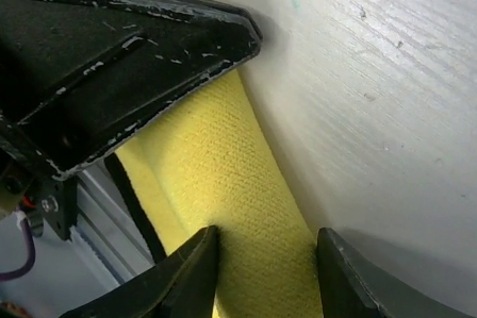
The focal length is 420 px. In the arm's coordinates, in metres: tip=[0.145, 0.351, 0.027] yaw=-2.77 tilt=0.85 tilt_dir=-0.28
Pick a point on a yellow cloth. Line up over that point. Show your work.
Yellow cloth: pixel (200, 166)
Where the gripper would land: (267, 236)
Gap right in the picture ≈ -0.022 m
Gap up in the picture ≈ 0.023 m
Picture right, in the arm's axes = (cos(yaw), sin(yaw)) = (cos(-2.77), sin(-2.77)) = (-0.932, -0.363)
Picture up, in the arm's axes = (-sin(yaw), cos(yaw)) = (0.363, -0.932)
Move = gap right × picture right + gap up × picture up = -0.022 × (-0.932, -0.363) + 0.023 × (0.363, -0.932) = (0.029, -0.013) m
New position = tip + move = (0.145, 0.351) + (0.029, -0.013) = (0.174, 0.338) m
Length of the move = √(0.029² + (-0.013)²) = 0.032 m
Lined up to begin with (within 0.02 m)? 0.032 ≥ 0.02, so no
